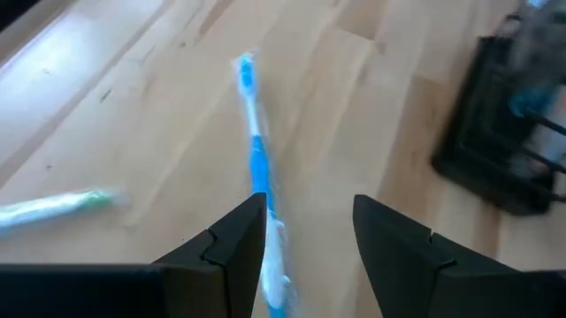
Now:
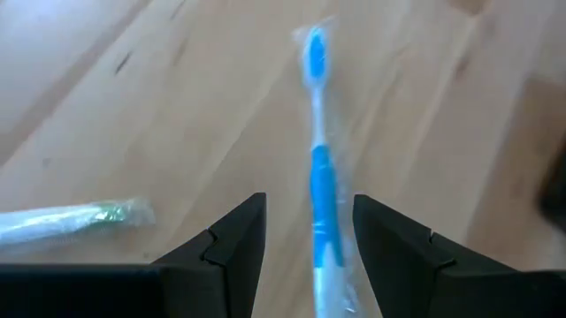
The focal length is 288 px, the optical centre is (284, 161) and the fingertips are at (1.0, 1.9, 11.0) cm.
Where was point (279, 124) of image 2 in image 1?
[224, 126]
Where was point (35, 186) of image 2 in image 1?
[36, 185]
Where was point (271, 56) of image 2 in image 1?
[216, 79]
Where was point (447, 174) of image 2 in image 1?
[359, 149]
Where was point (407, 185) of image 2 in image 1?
[327, 159]
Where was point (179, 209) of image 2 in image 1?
[148, 193]
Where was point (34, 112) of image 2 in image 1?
[38, 135]
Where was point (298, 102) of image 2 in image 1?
[237, 109]
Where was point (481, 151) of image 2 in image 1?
[384, 130]
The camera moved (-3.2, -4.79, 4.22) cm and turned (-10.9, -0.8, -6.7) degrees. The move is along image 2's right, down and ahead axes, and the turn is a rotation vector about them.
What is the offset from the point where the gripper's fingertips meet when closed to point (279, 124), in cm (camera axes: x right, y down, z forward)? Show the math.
Match in image 1: (224, 126)
Lens distortion: small
Corrected for the turn = (224, 126) rotated by (10.9, 0.8, 6.7) degrees = (234, 62)
Parallax in y = 62 - 124 = -62 px
Pixels from centre = 62 - 161 = -99 px
Depth = (focal length * move down - pixels from centre * move ahead) / parallax = (288 * (-4.79) - (-99) * 4.22) / (-62) = (-1379.52 - (-417.78)) / (-62) = -961.74 / (-62) = 15.5 cm
Right of the camera = (x - centre x) * depth / focal length = (279 - 284) * 15.5 / 288 = -0.3 cm
Down from the camera = (y - centre y) * depth / focal length = (124 - 161) * 15.5 / 288 = -2.0 cm
From the fingertips = (right, down, depth) - fingertips = (-0.3, -2.0, 15.5) - (1.0, 1.9, 11.0) = (-1.3, -3.9, 4.5) cm
Between the fingers? no
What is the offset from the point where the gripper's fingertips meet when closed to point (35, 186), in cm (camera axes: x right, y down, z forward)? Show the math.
Match in image 1: (36, 185)
Lens distortion: small
Corrected for the turn = (36, 185) rotated by (10.9, 0.8, 6.7) degrees = (42, 101)
Parallax in y = 101 - 186 = -85 px
Pixels from centre = 101 - 161 = -60 px
Depth = (focal length * move down - pixels from centre * move ahead) / parallax = (288 * (-4.79) - (-60) * 4.22) / (-85) = (-1379.52 - (-253.2)) / (-85) = -1126.32 / (-85) = 13.3 cm
Right of the camera ~ -11.7 cm
Down from the camera ~ 1.2 cm
From the fingertips = (right, down, depth) - fingertips = (-11.7, 1.2, 13.3) - (1.0, 1.9, 11.0) = (-12.7, -0.7, 2.3) cm
Between the fingers? no
